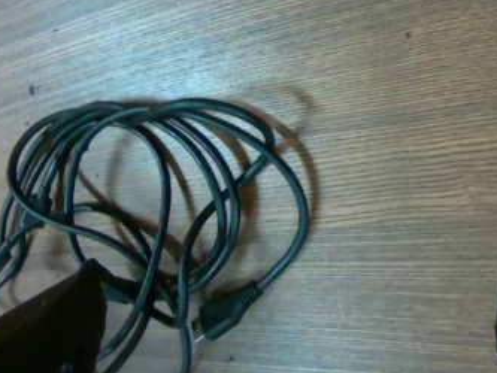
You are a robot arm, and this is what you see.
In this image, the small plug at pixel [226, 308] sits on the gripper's left.
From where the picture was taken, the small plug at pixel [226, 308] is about 0.29 metres away.
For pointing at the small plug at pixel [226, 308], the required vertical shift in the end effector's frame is down.
